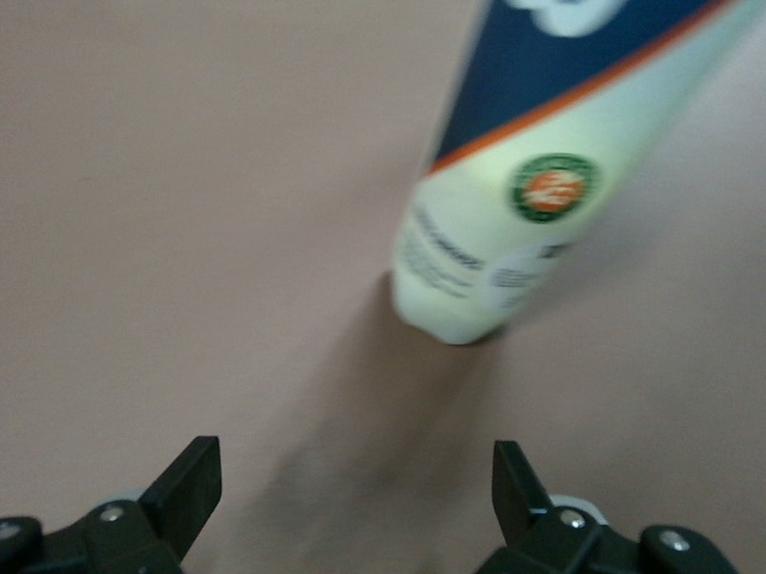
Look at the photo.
measured fingertip distance to the can @ x=539, y=179 (meters): 0.116
